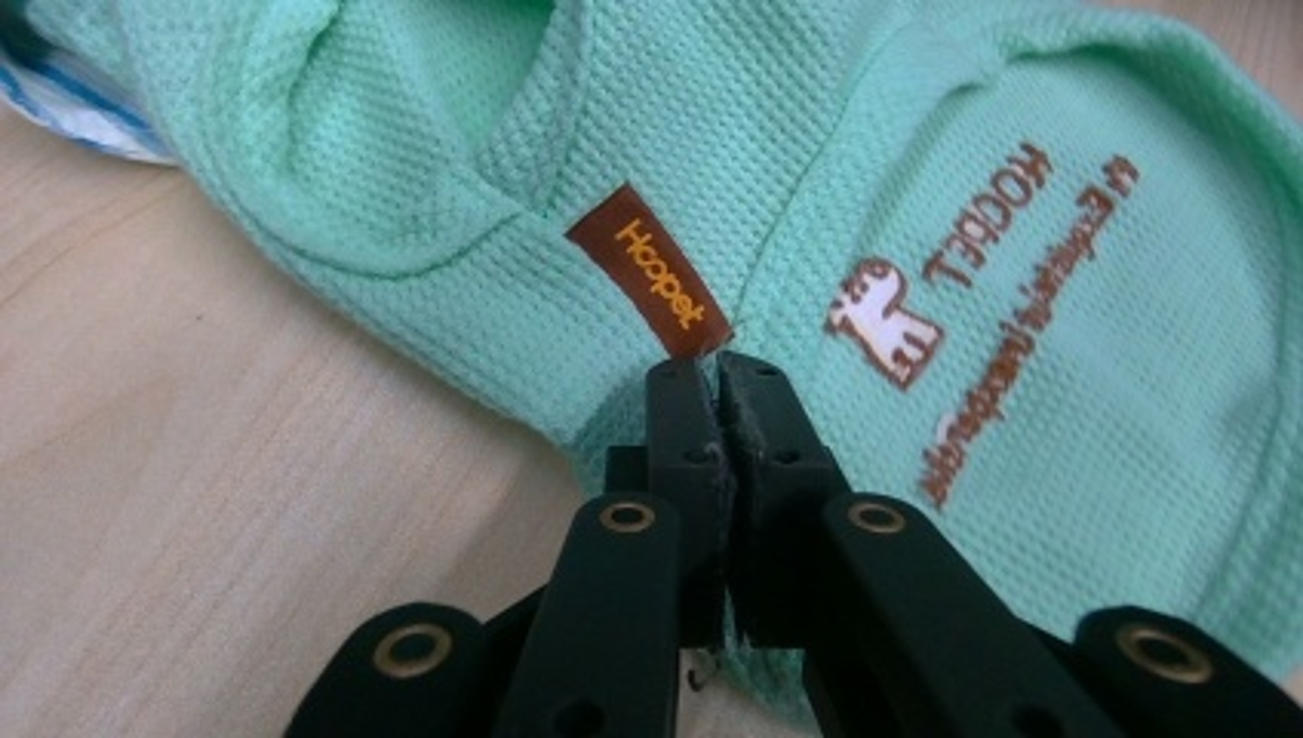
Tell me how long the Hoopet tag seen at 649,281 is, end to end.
~1.1in.

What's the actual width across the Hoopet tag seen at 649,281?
~0.4in.

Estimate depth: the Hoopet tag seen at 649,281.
~3.9in.

